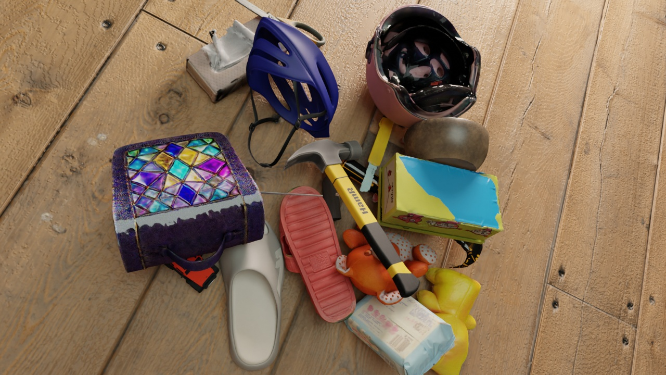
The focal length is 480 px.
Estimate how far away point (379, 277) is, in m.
0.796
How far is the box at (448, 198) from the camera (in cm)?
88.8
